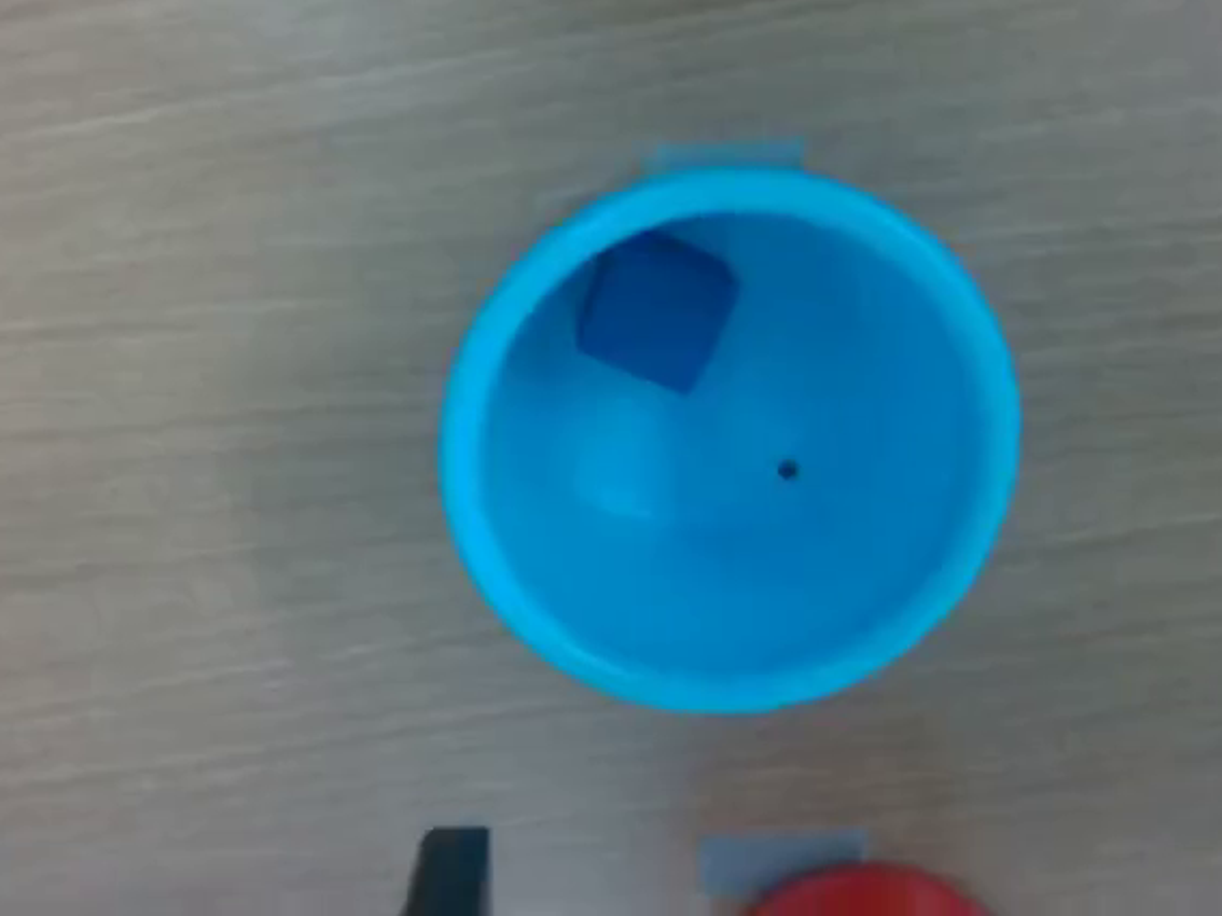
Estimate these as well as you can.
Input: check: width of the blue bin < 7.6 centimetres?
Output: no
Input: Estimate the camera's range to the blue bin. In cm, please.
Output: 30.2 centimetres
